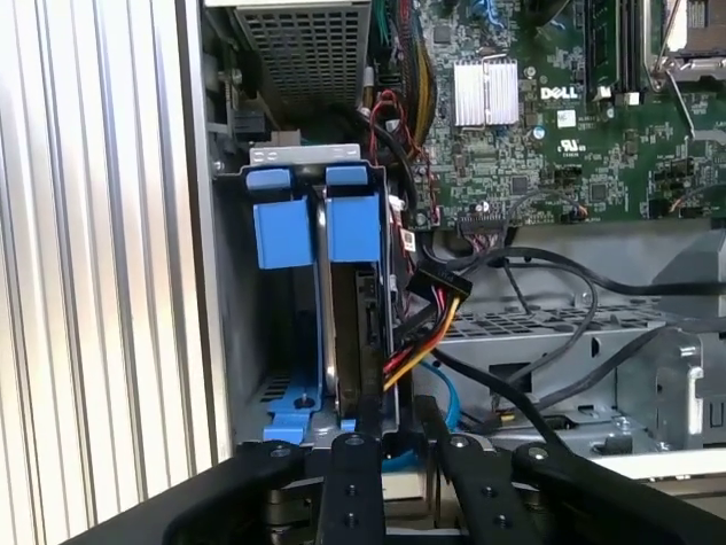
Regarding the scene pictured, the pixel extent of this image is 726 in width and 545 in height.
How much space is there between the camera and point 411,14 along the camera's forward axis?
24.5 centimetres

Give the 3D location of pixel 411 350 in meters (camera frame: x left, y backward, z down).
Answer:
(-0.020, -0.184, 0.032)

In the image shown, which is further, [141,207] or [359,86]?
[141,207]

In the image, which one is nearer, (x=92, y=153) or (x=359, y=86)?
(x=359, y=86)

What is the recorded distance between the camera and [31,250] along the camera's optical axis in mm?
333

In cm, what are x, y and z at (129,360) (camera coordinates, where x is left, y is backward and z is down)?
(17.8, -34.2, 6.7)

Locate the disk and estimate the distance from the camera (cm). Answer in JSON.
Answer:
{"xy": [353, 331], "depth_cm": 19.3}

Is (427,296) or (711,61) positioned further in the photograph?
(711,61)

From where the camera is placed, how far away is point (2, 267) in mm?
334

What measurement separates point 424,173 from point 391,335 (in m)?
0.15

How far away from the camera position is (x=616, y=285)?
31.2 centimetres

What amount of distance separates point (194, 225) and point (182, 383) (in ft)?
0.70

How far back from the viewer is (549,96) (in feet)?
1.04

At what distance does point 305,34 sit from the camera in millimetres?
193

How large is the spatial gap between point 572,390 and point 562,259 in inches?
4.79

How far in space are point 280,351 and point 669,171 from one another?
304mm

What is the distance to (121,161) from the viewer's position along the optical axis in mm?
330

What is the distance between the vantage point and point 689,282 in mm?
262
